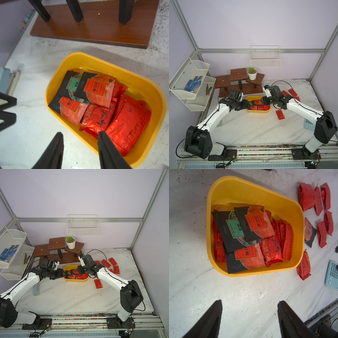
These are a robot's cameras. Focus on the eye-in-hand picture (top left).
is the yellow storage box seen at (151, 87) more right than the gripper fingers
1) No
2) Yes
2) Yes
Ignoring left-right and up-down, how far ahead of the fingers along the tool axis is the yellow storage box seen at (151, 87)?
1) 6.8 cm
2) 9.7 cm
2) 9.7 cm
